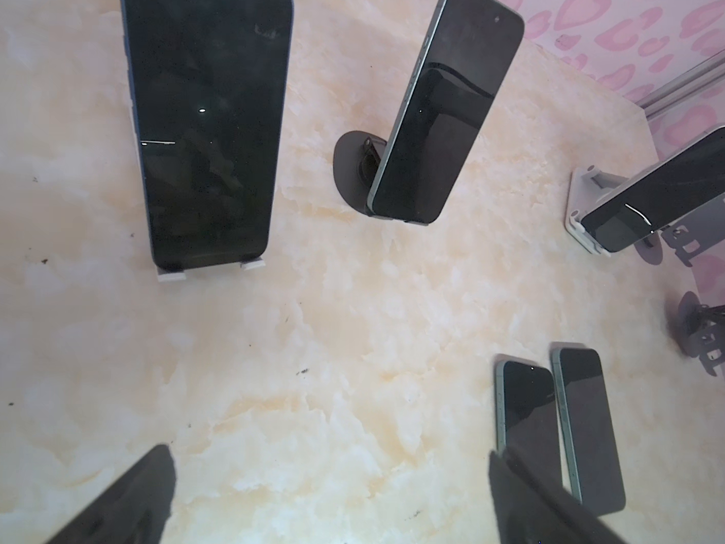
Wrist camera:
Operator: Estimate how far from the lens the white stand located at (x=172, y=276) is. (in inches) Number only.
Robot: 7.8
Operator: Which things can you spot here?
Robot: Smartphones, phone stands, a marbled surface, heart-patterned covering, gripper fingers
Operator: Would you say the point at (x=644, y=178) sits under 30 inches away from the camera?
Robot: Yes
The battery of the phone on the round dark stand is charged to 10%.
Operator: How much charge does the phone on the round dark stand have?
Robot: Its battery is at 10%.
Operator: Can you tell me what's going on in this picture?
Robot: Several dark-screened smartphones are propped on stands or lying flat on a cream marbled surface, with dark gripper fingers at the bottom edge.
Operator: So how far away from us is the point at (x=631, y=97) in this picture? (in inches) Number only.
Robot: 28.6
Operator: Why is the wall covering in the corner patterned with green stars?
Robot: It has pink hearts, not green stars.
